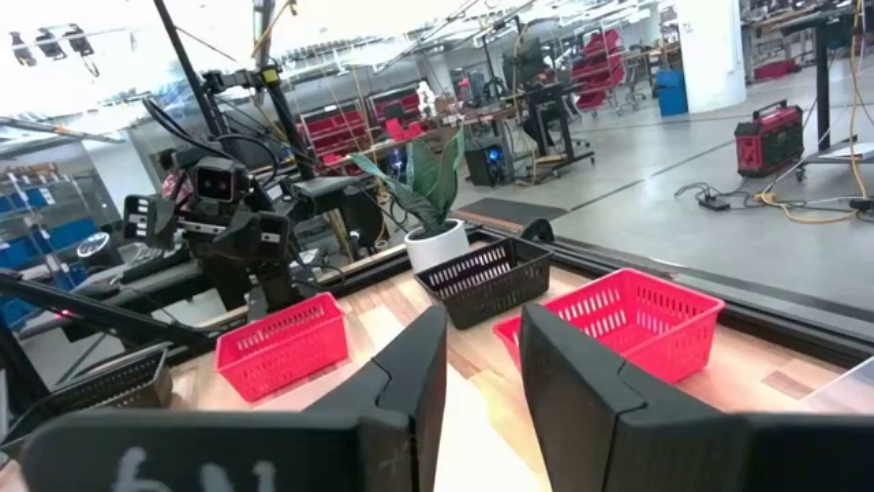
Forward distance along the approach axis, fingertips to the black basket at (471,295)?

In the gripper's forward direction, the gap from the tips to the black basket at (471,295) measures 37.1 cm.

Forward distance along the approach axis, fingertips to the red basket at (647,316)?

In the gripper's forward direction, the gap from the tips to the red basket at (647,316) measures 26.6 cm.

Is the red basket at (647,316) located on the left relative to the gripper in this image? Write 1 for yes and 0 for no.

0

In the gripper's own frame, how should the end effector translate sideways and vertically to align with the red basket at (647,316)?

To line the gripper up with the red basket at (647,316) in its own frame, it should move 17.9 cm right and 14.6 cm down.

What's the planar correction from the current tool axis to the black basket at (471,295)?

The alignment correction needed for the black basket at (471,295) in the tool frame is 2.3 cm right and 17.7 cm down.

